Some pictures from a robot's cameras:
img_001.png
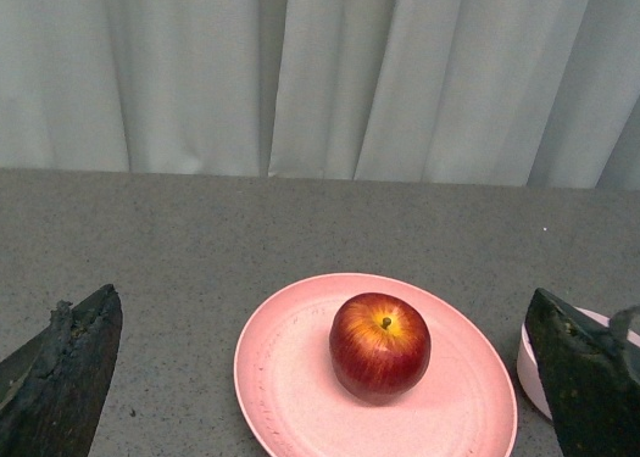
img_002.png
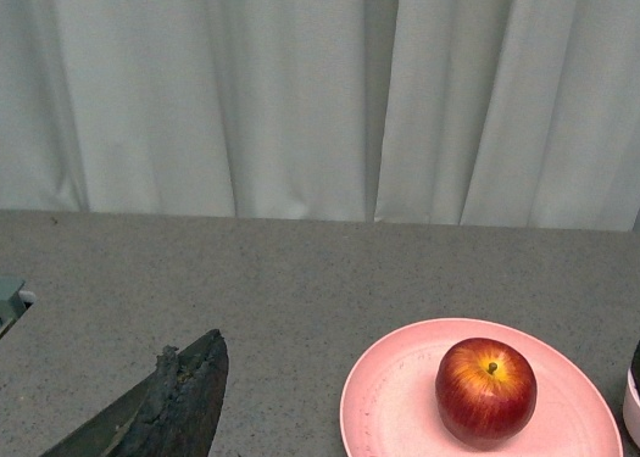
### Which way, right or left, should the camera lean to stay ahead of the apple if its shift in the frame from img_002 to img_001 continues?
left

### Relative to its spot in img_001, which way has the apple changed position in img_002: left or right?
right

